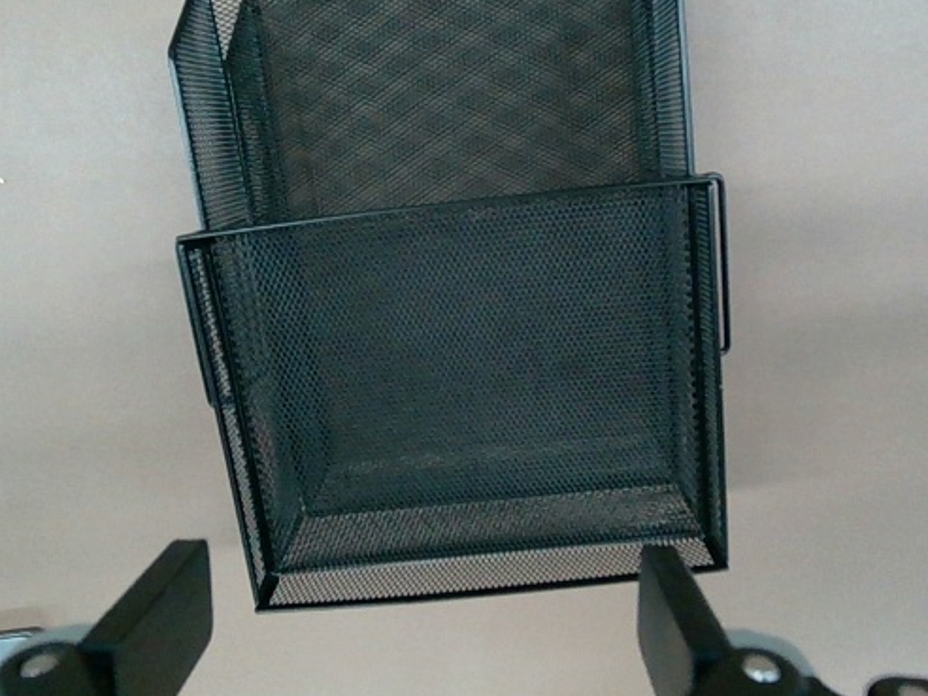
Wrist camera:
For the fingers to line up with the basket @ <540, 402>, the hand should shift 5.5 centimetres right.
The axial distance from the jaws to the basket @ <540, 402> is 33.7 centimetres.
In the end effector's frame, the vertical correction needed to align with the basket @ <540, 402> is 5.2 centimetres down.
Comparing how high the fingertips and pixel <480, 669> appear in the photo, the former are higher.
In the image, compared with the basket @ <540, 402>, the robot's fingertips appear lower.
